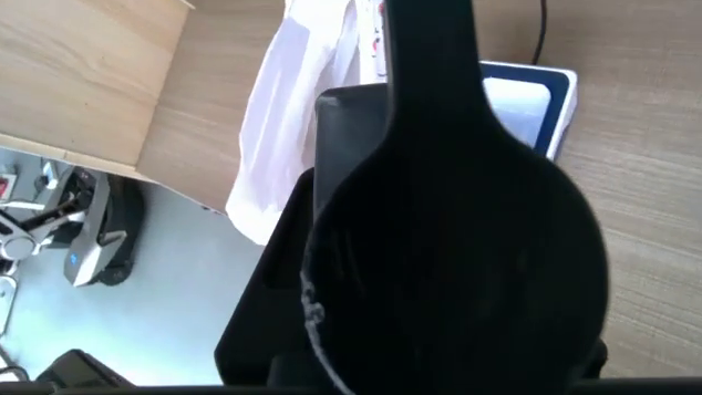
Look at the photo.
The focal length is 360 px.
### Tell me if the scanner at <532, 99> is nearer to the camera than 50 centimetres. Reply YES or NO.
YES

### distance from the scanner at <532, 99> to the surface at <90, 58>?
Roughly 65.1 centimetres

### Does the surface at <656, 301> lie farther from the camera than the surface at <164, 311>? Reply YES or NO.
NO

